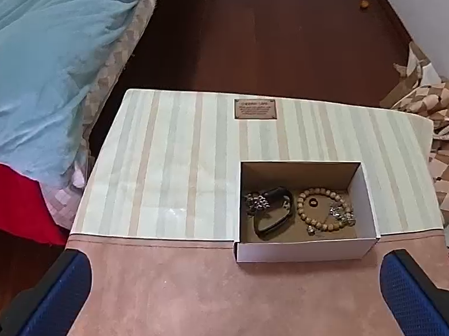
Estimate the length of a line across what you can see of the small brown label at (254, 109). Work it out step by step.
Physical size ≈ 7.5 cm
Endpoints: (234, 109), (275, 109)
Size in pixels = 275 − 234 = 41 px
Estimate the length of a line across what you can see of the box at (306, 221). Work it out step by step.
Physical size ≈ 13.6 cm
Endpoints: (306, 161), (306, 261)
Size in pixels = 261 − 161 = 100 px
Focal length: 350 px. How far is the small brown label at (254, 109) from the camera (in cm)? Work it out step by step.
Depth = focal length × physical size ÷ size in pixels = 350 × 7.5 ÷ 41 = 64.0 cm
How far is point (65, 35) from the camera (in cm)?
56.8
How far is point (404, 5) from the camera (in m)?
1.492
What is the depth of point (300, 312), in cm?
41.2
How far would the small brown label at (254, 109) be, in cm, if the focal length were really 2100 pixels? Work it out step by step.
Depth = focal length × physical size ÷ size in pixels = 2100 × 7.5 ÷ 41 = 384.1 cm
